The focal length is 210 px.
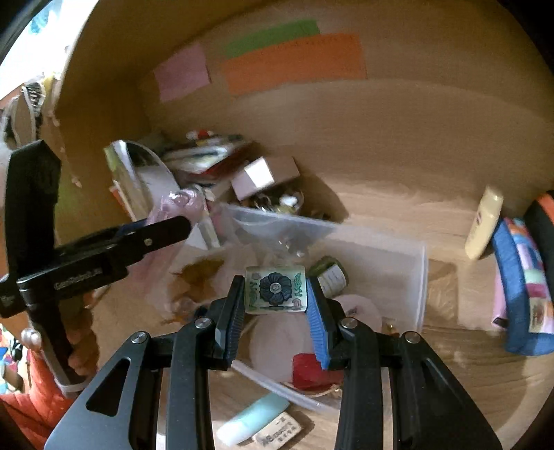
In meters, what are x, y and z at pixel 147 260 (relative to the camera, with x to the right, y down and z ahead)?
(-0.100, 0.024, 0.147)

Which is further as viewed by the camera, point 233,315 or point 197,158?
point 197,158

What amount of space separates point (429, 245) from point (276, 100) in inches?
11.80

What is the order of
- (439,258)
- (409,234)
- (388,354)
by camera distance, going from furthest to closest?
1. (409,234)
2. (439,258)
3. (388,354)

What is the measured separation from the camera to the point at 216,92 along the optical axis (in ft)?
0.96

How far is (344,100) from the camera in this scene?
8.73 inches

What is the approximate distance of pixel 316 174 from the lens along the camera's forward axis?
31.3cm

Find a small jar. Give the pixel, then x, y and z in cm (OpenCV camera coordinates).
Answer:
[331, 277], at (5.8, 4.8, 20.6)

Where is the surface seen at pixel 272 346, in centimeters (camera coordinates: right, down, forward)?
(-0.1, 9.5, 15.6)

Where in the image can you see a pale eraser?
[253,419]

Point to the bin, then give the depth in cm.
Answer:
(391, 256), 19.2 cm

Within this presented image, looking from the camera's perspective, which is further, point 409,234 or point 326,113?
point 409,234

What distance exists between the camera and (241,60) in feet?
0.78

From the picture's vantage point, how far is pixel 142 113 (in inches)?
15.05

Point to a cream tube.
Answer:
[483,222]

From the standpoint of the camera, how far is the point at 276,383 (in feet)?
0.35

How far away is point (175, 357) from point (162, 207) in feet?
0.43

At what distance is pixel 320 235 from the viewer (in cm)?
22.8

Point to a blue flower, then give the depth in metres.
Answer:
(276, 289), 0.118 metres

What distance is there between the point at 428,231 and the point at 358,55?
0.858 ft

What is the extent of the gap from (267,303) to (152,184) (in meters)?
0.31

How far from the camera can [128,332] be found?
23.1 cm
